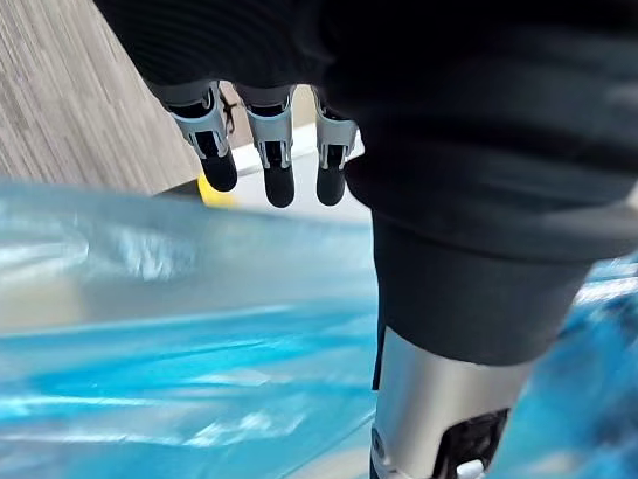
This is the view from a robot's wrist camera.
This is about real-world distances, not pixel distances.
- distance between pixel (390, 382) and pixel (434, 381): 0.01 metres
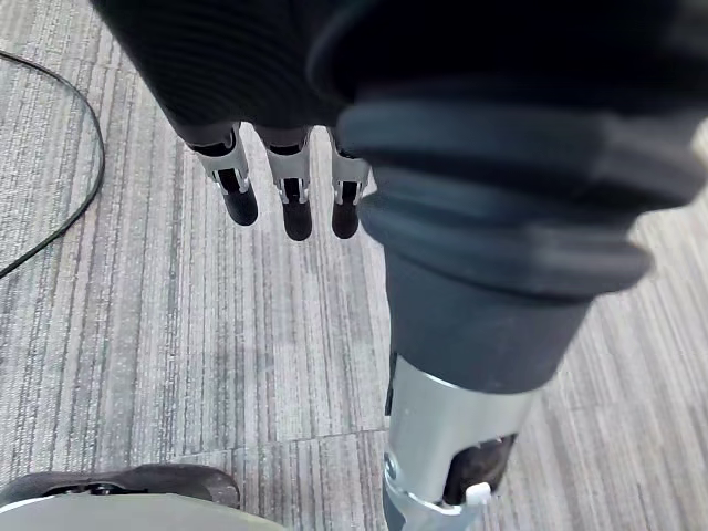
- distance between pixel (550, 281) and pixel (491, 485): 0.06 metres
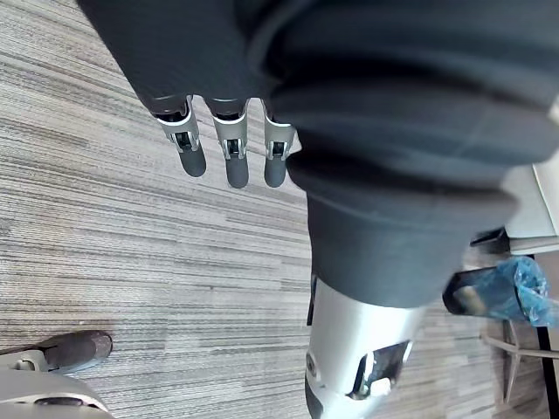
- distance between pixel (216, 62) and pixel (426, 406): 1.20 metres
